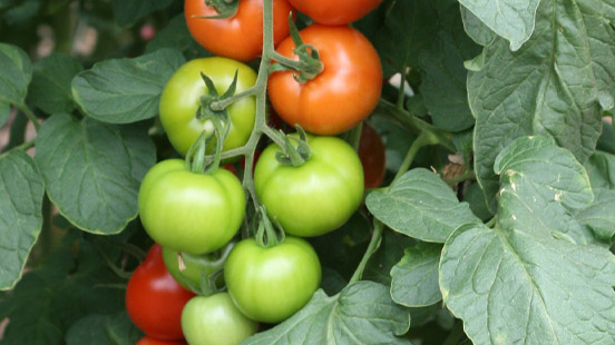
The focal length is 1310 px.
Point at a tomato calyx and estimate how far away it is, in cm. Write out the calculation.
Pixel: (303, 60)
Endpoints: (289, 22), (310, 79)
Span in the image = √((310 − 289)² + (79 − 22)²) = 61 px
Physical span ≈ 3.4 cm
Depth = focal length × physical span ÷ span in the image = 1310 × 3.4 ÷ 61 = 73.0 cm
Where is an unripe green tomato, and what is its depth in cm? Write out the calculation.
Pixel: (311, 187)
Endpoints: (260, 199), (362, 175)
Span in the image = √((362 − 260)² + (199 − 175)²) = 105 px
Physical span ≈ 5.8 cm
Depth = focal length × physical span ÷ span in the image = 1310 × 5.8 ÷ 105 = 72.4 cm
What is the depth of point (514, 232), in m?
0.686
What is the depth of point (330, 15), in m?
0.757
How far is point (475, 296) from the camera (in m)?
0.665
